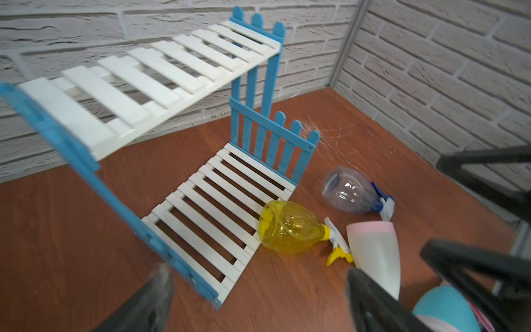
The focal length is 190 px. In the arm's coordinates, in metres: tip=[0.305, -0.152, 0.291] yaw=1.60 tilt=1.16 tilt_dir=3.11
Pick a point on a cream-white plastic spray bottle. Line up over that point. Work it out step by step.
Cream-white plastic spray bottle: pixel (375, 252)
Going straight down, the gripper lands at: (240, 317)
Error right in the picture ≈ 0.241 m
Error up in the picture ≈ 0.088 m
Picture right, in the arm's axes = (cos(yaw), sin(yaw)) = (cos(1.60), sin(1.60)) = (-0.029, 1.000)
Picture up, in the arm's axes = (-sin(yaw), cos(yaw)) = (-1.000, -0.029)
Move = error right · picture right + error up · picture up = 0.241 · (-0.029, 1.000) + 0.088 · (-1.000, -0.029) = (-0.095, 0.238) m
New position = tip + move = (0.305, -0.152) + (-0.095, 0.238) = (0.210, 0.086) m
Distance to move = √((-0.095)² + 0.238²) = 0.256 m
Lined up already (within 0.02 m)? 0.256 ≥ 0.02, so no
